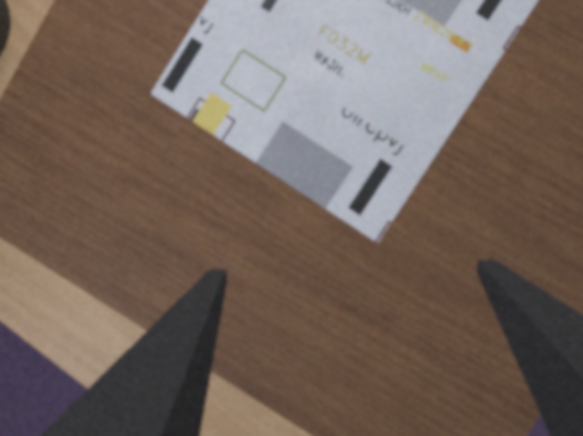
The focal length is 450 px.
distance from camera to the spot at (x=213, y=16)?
13.1 inches
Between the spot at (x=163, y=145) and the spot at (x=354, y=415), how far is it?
10.0 inches
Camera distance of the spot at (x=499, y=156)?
12.8 inches
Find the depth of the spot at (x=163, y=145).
14.0 inches
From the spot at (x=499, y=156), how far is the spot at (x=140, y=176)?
10.8 inches
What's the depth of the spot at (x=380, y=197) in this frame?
13.4 inches
